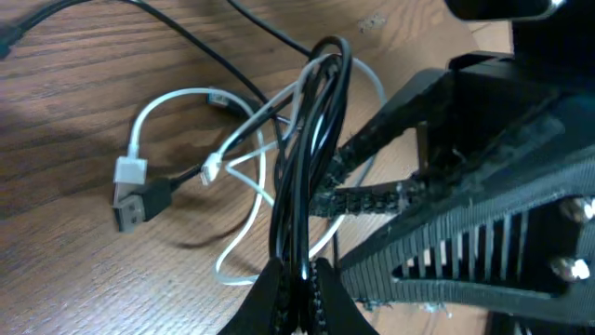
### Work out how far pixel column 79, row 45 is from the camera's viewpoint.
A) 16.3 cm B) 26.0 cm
A

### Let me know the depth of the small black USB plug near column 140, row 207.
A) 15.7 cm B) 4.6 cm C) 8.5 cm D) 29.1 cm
A

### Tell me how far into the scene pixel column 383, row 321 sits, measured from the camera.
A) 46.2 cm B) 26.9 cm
B

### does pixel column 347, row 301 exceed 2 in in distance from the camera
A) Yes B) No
A

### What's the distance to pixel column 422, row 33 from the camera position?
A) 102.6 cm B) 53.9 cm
B

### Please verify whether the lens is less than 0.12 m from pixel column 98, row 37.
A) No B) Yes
A

